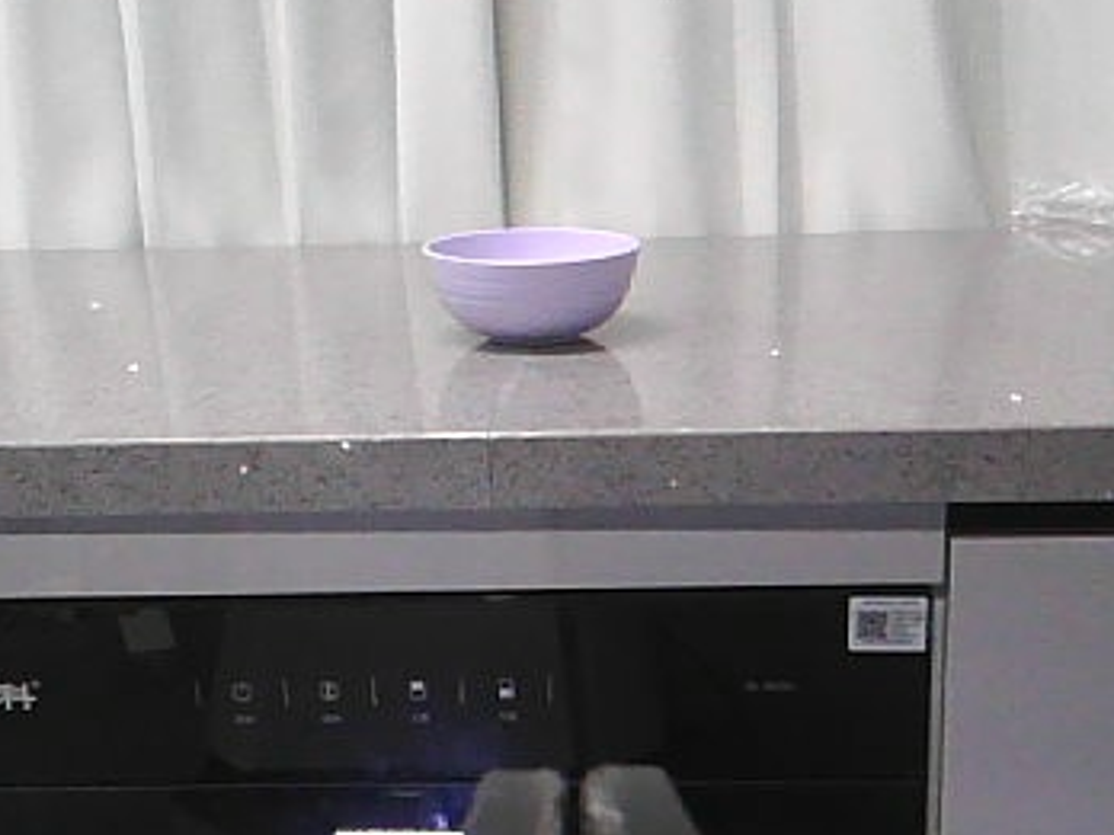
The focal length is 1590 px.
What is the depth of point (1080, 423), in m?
0.758
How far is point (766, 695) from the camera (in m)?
0.833
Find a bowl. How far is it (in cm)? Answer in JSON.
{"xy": [520, 283], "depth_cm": 91.6}
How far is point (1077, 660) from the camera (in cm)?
80.9
